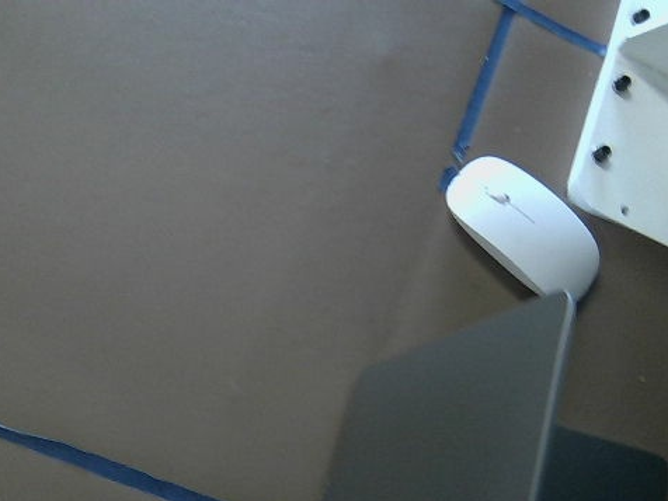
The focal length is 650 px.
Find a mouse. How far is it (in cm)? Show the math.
Location: (524, 225)
Endpoints: (460, 169), (590, 283)
Span in pixels = sqrt((590 - 460)**2 + (283 - 169)**2) = 173 px
Physical span ~ 11.2 cm
Depth = focal length * physical span / span in pixels = 650 * 11.2 / 173 = 42.1 cm
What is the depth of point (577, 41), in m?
0.474
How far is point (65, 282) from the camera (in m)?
0.363
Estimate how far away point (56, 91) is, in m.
0.381
